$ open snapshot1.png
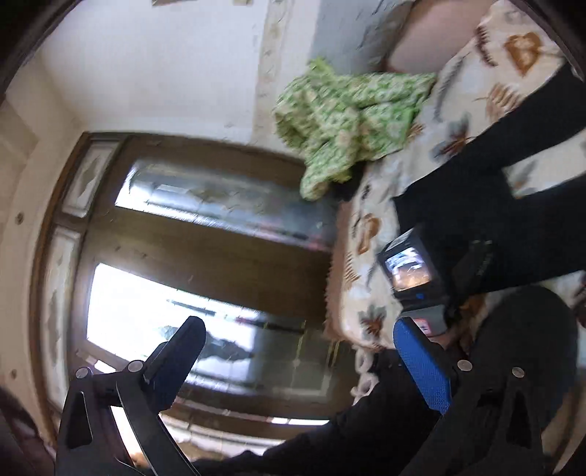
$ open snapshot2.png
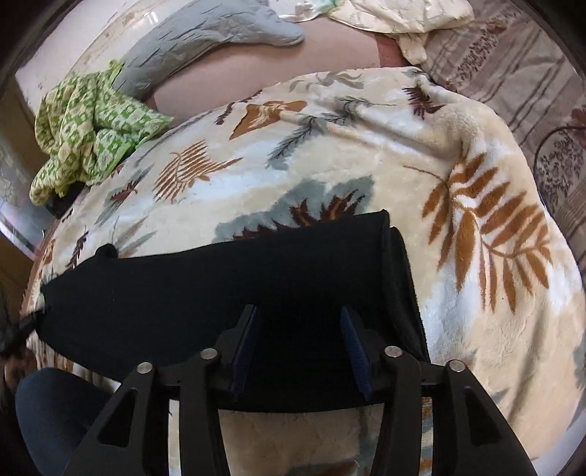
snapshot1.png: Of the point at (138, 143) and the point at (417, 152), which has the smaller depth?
The point at (417, 152)
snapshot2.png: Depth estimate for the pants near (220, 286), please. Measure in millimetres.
142 mm
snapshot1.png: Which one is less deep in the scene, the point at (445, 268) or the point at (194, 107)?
The point at (445, 268)
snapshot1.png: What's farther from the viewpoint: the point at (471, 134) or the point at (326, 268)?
The point at (326, 268)
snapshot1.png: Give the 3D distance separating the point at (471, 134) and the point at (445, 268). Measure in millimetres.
314 mm
